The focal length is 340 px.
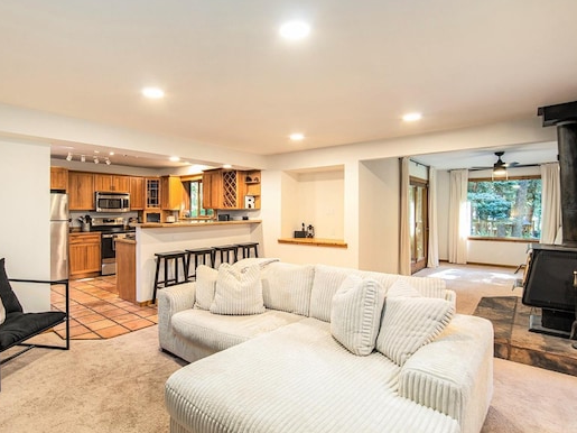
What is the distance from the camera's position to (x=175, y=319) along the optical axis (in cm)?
294

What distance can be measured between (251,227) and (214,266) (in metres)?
1.17

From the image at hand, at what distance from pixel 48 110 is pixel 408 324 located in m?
3.83

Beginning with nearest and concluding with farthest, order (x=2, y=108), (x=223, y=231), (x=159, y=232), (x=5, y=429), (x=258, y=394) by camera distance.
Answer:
(x=258, y=394), (x=5, y=429), (x=2, y=108), (x=159, y=232), (x=223, y=231)

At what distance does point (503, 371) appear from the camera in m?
3.15

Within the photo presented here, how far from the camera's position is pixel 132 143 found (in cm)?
421

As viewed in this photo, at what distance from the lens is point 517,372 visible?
10.3 ft

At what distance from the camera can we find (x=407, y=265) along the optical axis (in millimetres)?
6543

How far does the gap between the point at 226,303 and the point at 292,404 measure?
148 centimetres

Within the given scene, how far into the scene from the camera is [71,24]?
1.77 meters

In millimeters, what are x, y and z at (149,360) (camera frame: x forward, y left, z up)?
(3072, 1300, -1341)

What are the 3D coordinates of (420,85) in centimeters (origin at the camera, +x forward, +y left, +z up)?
(289, -108, 108)

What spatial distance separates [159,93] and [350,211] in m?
3.40

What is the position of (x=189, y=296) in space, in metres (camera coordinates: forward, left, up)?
(3.18, 0.95, -0.77)

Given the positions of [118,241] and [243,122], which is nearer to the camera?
[243,122]

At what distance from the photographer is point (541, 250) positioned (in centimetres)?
362

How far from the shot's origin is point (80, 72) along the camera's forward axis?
2.40 meters

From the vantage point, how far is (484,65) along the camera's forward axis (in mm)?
2509

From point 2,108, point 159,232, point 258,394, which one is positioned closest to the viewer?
point 258,394

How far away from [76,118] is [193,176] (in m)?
4.12

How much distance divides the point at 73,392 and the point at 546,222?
8.73m

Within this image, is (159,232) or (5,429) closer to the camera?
(5,429)

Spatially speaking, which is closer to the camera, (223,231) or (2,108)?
(2,108)
